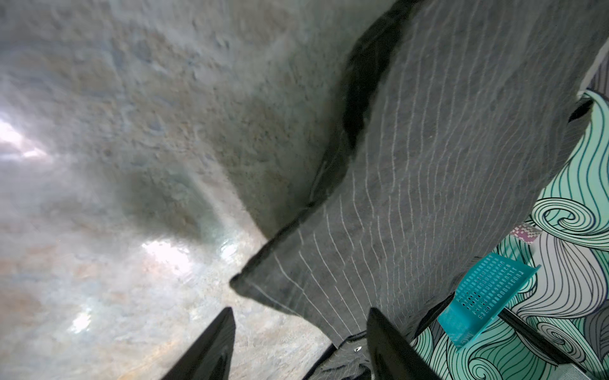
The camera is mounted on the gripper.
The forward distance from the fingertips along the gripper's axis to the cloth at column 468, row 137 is 107 millimeters.
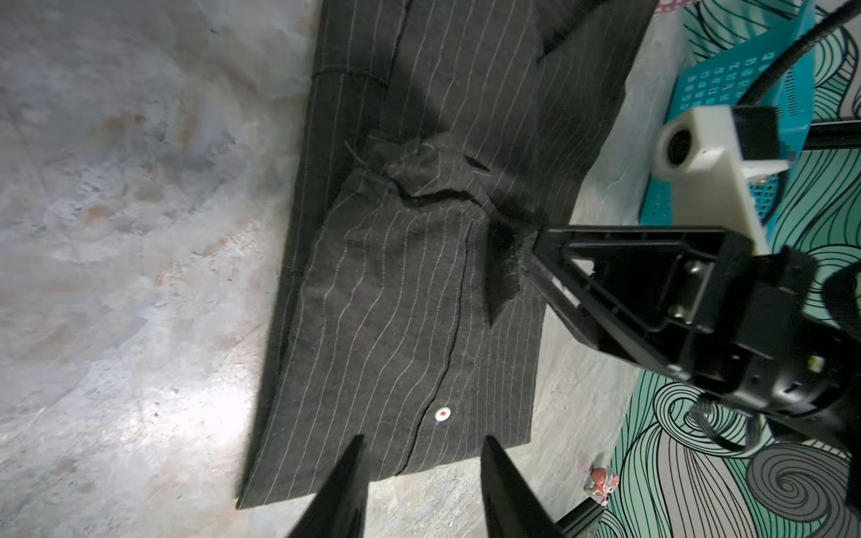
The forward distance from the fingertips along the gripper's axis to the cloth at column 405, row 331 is 97 millimeters.
